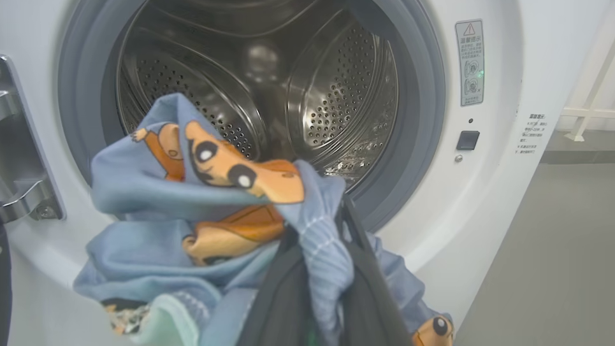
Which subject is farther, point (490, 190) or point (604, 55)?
point (604, 55)

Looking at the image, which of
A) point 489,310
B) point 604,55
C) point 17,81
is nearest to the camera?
point 17,81

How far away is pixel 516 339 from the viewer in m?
0.57

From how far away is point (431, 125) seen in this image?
282 mm

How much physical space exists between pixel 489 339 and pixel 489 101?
508 millimetres

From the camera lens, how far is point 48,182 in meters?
0.25

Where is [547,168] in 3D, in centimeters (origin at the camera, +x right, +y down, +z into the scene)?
(95.1, -1.3, 113.6)

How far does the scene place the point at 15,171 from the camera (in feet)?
0.77

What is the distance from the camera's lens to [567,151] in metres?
1.11

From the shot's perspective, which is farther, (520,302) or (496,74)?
(520,302)

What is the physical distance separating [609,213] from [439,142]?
1.04 metres

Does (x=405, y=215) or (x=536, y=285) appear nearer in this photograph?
(x=405, y=215)

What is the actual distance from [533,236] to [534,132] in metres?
0.69

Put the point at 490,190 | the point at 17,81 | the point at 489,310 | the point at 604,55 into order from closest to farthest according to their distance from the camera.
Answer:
the point at 17,81, the point at 490,190, the point at 489,310, the point at 604,55

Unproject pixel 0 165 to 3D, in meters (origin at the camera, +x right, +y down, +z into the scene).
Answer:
(-0.216, -0.005, 0.225)

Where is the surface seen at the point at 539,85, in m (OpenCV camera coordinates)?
(0.215, -0.080, 0.260)

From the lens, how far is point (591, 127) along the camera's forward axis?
123.5cm

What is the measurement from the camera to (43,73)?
208 mm

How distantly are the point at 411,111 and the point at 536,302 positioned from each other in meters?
0.62

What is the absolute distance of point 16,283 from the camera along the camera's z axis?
0.29 m

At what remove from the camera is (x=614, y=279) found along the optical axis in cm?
68.2

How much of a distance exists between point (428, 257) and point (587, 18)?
288 millimetres

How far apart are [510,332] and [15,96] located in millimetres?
783
